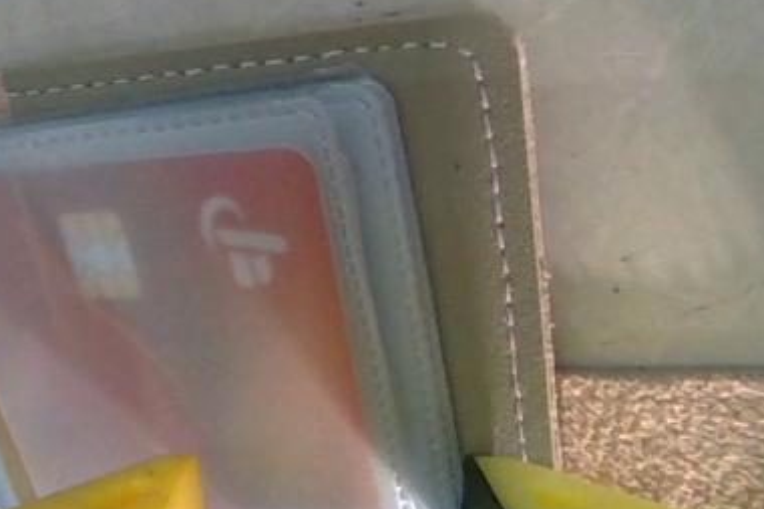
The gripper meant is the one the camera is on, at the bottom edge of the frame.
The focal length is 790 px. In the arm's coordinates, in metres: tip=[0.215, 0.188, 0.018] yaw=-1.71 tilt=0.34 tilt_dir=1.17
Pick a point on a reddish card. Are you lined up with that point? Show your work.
Reddish card: pixel (171, 349)
Where the gripper would land: (336, 490)
Offset right in the picture ~ -0.020 m
Offset up in the picture ~ 0.016 m
Picture right, in the arm's axes = (cos(yaw), sin(yaw)) = (cos(-1.71), sin(-1.71)) = (-0.139, -0.990)
Picture up, in the arm's axes = (-sin(yaw), cos(yaw)) = (0.990, -0.139)
Move = offset right * picture right + offset up * picture up = -0.020 * (-0.139, -0.990) + 0.016 * (0.990, -0.139) = (0.019, 0.018) m
Target = tip + move = (0.215, 0.188) + (0.019, 0.018) = (0.234, 0.206) m
Length of the move = sqrt(0.019**2 + 0.018**2) = 0.026 m
Lined up (within 0.02 m)? 0.026 >= 0.02, so no
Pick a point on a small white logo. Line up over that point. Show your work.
Small white logo: pixel (244, 242)
Where the gripper would land: (336, 490)
Offset right in the picture ~ -0.010 m
Offset up in the picture ~ 0.032 m
Picture right, in the arm's axes = (cos(yaw), sin(yaw)) = (cos(-1.71), sin(-1.71)) = (-0.139, -0.990)
Picture up, in the arm's axes = (-sin(yaw), cos(yaw)) = (0.990, -0.139)
Move = offset right * picture right + offset up * picture up = -0.010 * (-0.139, -0.990) + 0.032 * (0.990, -0.139) = (0.033, 0.005) m
Target = tip + move = (0.215, 0.188) + (0.033, 0.005) = (0.248, 0.193) m
Length of the move = sqrt(0.033**2 + 0.005**2) = 0.033 m
Lined up before the move (within 0.02 m)? 0.033 >= 0.02, so no
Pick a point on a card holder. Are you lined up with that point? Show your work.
Card holder: pixel (485, 228)
Where the gripper would land: (336, 490)
Offset right in the picture ~ 0.014 m
Offset up in the picture ~ 0.034 m
Picture right, in the arm's axes = (cos(yaw), sin(yaw)) = (cos(-1.71), sin(-1.71)) = (-0.139, -0.990)
Picture up, in the arm's axes = (-sin(yaw), cos(yaw)) = (0.990, -0.139)
Move = offset right * picture right + offset up * picture up = 0.014 * (-0.139, -0.990) + 0.034 * (0.990, -0.139) = (0.032, -0.019) m
Target = tip + move = (0.215, 0.188) + (0.032, -0.019) = (0.247, 0.169) m
Length of the move = sqrt(0.032**2 + (-0.019)**2) = 0.037 m
Lined up (within 0.02 m)? 0.037 >= 0.02, so no
